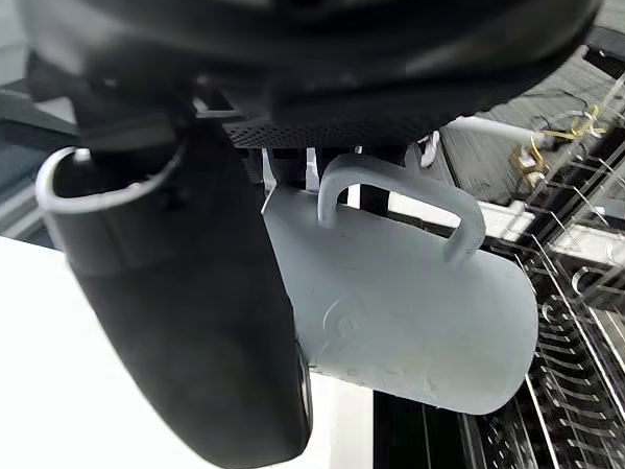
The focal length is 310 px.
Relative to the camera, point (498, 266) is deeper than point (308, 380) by 27 millimetres.
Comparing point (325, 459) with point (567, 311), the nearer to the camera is point (325, 459).
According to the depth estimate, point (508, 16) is 42 millimetres from the camera.
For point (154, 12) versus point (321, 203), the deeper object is point (321, 203).
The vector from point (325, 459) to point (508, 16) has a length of 294 millimetres.
